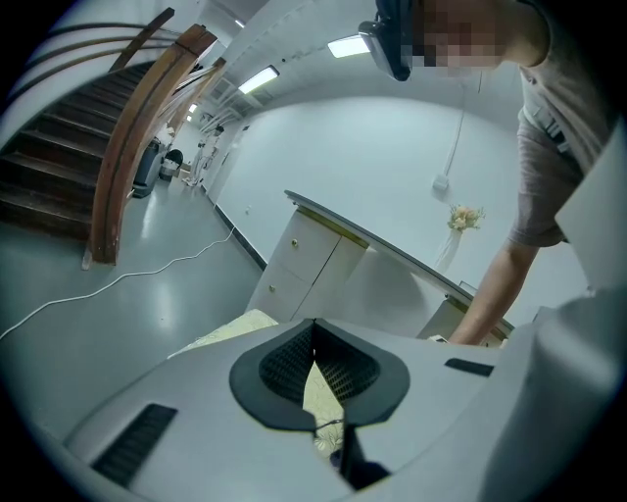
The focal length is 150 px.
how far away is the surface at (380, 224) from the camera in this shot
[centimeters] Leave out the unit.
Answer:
92.8
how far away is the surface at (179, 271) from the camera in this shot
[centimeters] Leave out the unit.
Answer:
77.9
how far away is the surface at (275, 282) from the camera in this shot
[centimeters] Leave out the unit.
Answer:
62.4
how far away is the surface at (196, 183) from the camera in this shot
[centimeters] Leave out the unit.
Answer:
320.0
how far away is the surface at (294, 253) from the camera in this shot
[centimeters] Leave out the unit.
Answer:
58.3
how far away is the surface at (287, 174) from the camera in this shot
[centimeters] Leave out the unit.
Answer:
148.3
